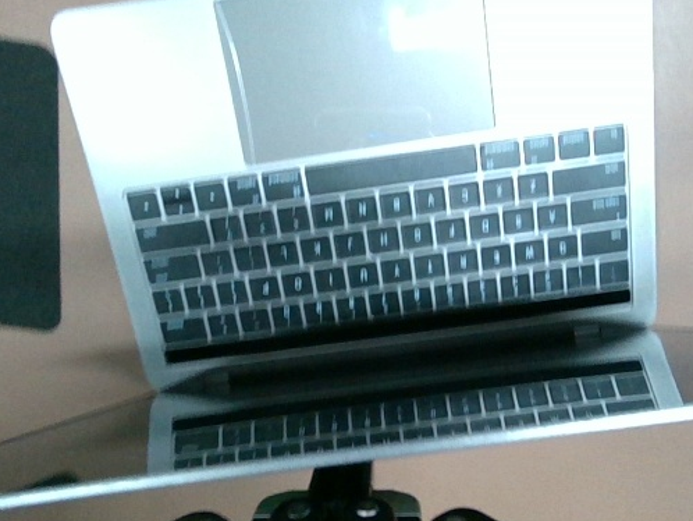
How far is the surface at (348,199) away from the surface at (27,289) in centimetres? Answer in JSON.
Answer: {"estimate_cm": 19.7}
camera to the surface at (274,50) distance pls
(in centimetres) Answer in JSON.
Answer: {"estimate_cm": 28.0}
Find the distance between the surface at (441,42) and the camera. (in centimetres) Answer in JSON.
Answer: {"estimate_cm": 27.4}
how far is it the surface at (441,42) to the surface at (288,138)
(in centimetres) Answer in JSON.
Answer: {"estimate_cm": 9.4}
Give me the depth of the surface at (288,138). (in centimetres) Answer in JSON.
Answer: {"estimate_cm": 29.0}
